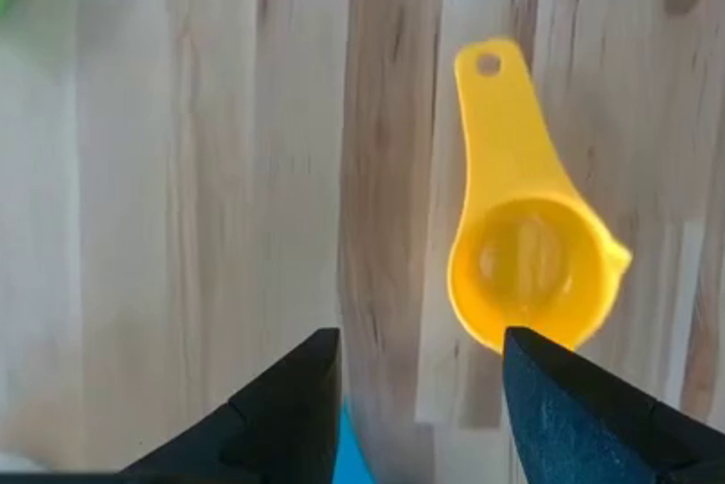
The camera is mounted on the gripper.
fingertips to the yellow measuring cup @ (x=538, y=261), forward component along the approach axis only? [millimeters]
169 mm ahead.
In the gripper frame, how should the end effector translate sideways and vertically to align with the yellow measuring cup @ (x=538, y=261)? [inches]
You'd move 2.7 in to the right and 1.7 in down.
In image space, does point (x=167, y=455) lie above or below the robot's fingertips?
In the photo, point (x=167, y=455) is below the robot's fingertips.
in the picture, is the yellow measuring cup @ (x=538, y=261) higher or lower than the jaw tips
In the picture, the yellow measuring cup @ (x=538, y=261) appears higher than the jaw tips.
